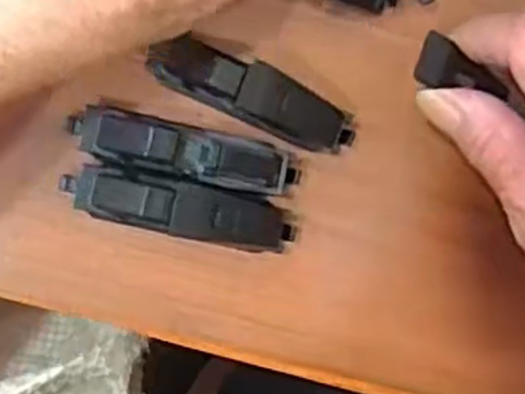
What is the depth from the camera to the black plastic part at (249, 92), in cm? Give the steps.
Edge pixels: (150, 46), (352, 138)
True size across the view ≈ 7.8 cm
Size in the image = √((352 − 150)² + (138 − 46)²) = 222 px
Focal length ≈ 880 px
Depth = focal length × true size ÷ size in the image = 880 × 7.8 ÷ 222 = 30.9 cm
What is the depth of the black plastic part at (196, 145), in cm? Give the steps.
Edge pixels: (68, 122), (298, 176)
True size across the view ≈ 8.3 cm
Size in the image = √((298 − 68)² + (176 − 122)²) = 236 px
Depth = focal length × true size ÷ size in the image = 880 × 8.3 ÷ 236 = 30.9 cm
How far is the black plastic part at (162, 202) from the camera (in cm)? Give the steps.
Edge pixels: (62, 185), (289, 231)
True size across the view ≈ 8.1 cm
Size in the image = √((289 − 62)² + (231 − 185)²) = 232 px
Depth = focal length × true size ÷ size in the image = 880 × 8.1 ÷ 232 = 30.7 cm
